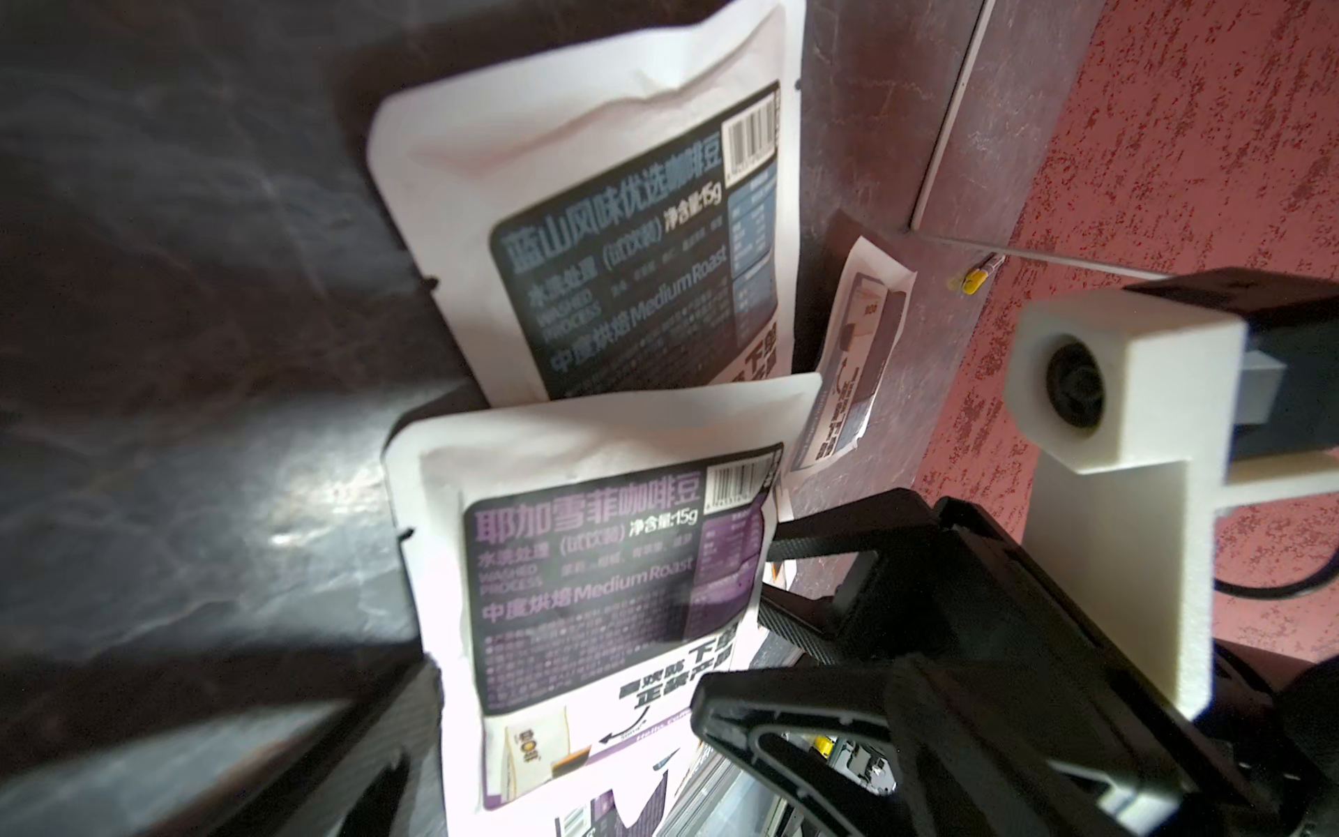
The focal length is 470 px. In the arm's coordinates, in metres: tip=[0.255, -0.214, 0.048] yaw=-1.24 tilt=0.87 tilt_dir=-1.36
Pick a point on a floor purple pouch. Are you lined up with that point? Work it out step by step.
Floor purple pouch: at (616, 581)
Spot straight below the gripper: (595, 619)
Error right in the image: about 0.006 m
Error up in the image: about 0.006 m
Image right, in the arm's axes = (cos(yaw), sin(yaw)) = (cos(-1.24), sin(-1.24)) = (0.325, -0.946)
Image up, in the arm's axes = (-sin(yaw), cos(yaw)) = (0.946, 0.325)
Move = error right * image right + error up * image up = 0.006 * (0.325, -0.946) + 0.006 * (0.946, 0.325) = (0.008, -0.004) m
New position = tip + move = (0.255, -0.214) + (0.008, -0.004) = (0.263, -0.218) m
Distance to move = sqrt(0.008^2 + (-0.004)^2) = 0.009 m
Lined up (within 0.02 m)? 0.009 < 0.02, so yes
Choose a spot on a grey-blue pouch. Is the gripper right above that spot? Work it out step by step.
Grey-blue pouch: at (616, 255)
Spot straight below the gripper: (595, 619)
Error right in the image: about 0.020 m
Error up in the image: about 0.070 m
Image right, in the arm's axes = (cos(yaw), sin(yaw)) = (cos(-1.24), sin(-1.24)) = (0.325, -0.946)
Image up, in the arm's axes = (-sin(yaw), cos(yaw)) = (0.946, 0.325)
Move = error right * image right + error up * image up = 0.020 * (0.325, -0.946) + 0.070 * (0.946, 0.325) = (0.073, 0.004) m
New position = tip + move = (0.255, -0.214) + (0.073, 0.004) = (0.328, -0.210) m
Distance to move = sqrt(0.073^2 + 0.004^2) = 0.073 m
Lined up (within 0.02 m)? 0.073 >= 0.02, so no
